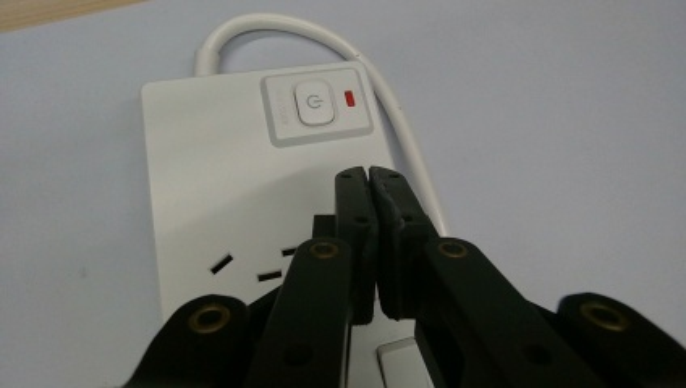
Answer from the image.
Input: Hey, could you tell me where the red indicator sits relative to the gripper camera? Give me x, y, z in cm, with the axes defined as x right, y up, z backward.
Output: (0.2, 3.9, -13.4)
Input: Using the camera axes x right, y up, z backward, what are the x, y, z coordinates of the power button in cm?
Output: (-1.1, 3.8, -13.1)
Input: xyz of the power strip relative to the camera, in cm, axes x right, y up, z backward.
Output: (-3.1, 2.2, -12.5)
